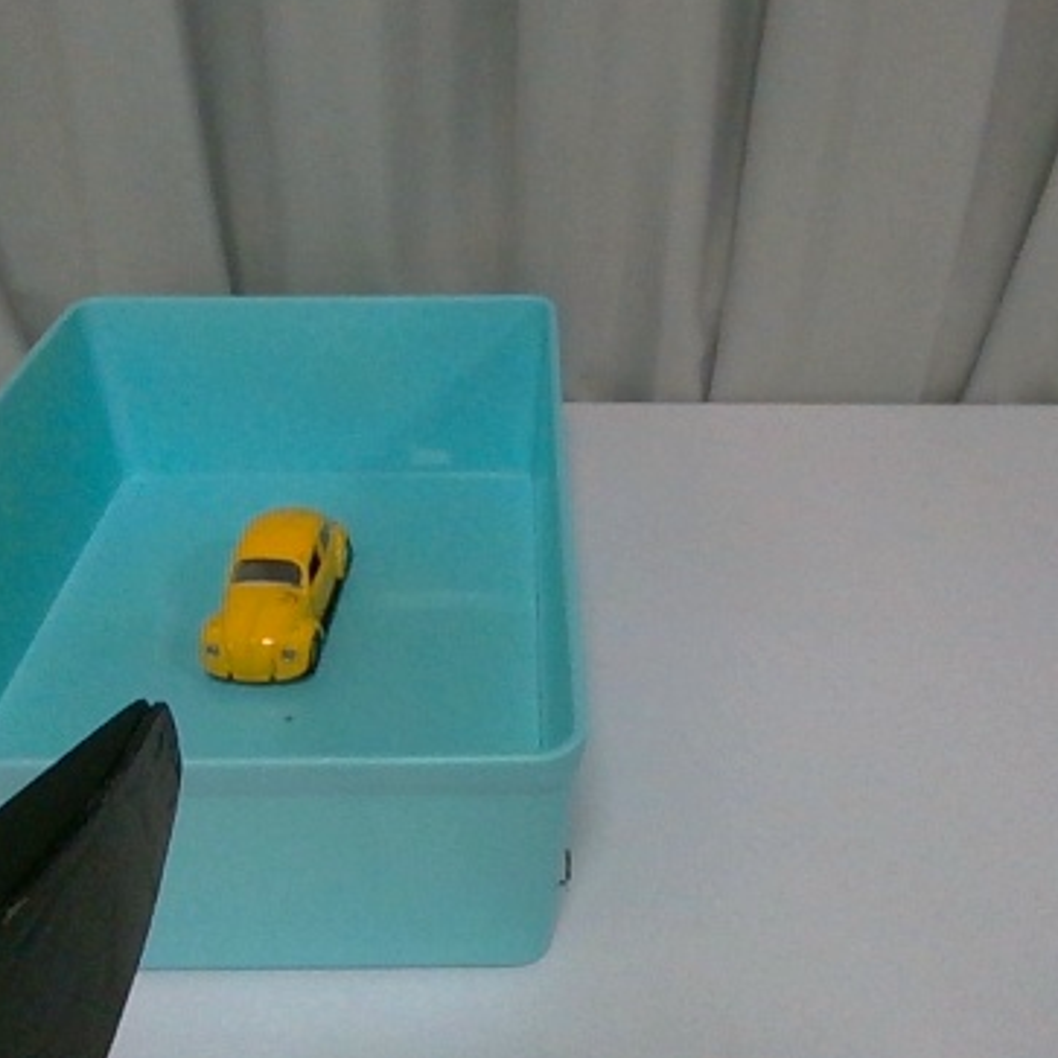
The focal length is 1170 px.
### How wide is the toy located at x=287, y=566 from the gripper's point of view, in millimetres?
43 mm

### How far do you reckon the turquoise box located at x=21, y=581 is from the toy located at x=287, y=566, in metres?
0.120 m

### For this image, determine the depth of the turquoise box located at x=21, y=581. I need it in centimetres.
Its depth is about 49.5 cm.

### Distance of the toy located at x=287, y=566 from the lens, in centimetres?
It's 47.5 cm away.

